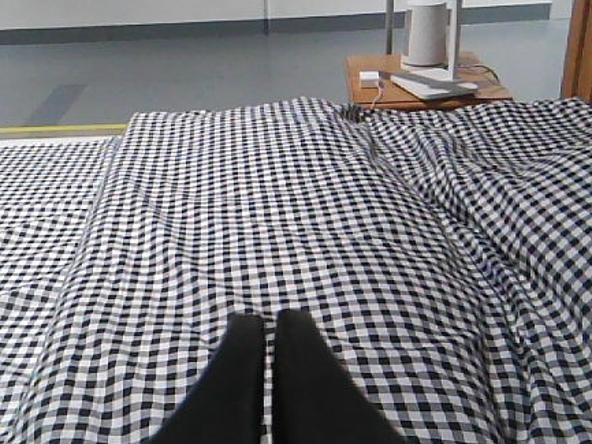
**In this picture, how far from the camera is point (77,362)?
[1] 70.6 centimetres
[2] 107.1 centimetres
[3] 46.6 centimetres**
1

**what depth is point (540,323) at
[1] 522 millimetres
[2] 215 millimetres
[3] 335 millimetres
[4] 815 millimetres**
4

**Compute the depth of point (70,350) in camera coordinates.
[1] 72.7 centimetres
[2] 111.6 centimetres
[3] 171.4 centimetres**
1

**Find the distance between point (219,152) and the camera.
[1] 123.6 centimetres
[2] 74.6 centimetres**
1

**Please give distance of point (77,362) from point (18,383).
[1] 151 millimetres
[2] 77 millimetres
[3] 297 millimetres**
1

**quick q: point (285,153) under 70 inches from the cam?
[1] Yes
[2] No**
1

